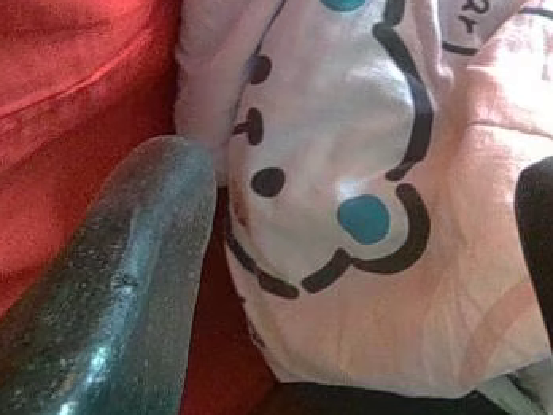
Find the depth of the point at 350,248. 342 millimeters
The point at 464,275 or the point at 46,212: which one is nearer the camera? the point at 464,275
please estimate depth for the point at 291,19 330 millimeters
How far is the point at 207,61 from where the picture was taken? 362 millimeters
Measure how far the point at 255,169 and the point at 291,19 are from each other. 86 millimeters
The point at 255,169 is further than the point at 166,183 by how much? 277 millimeters
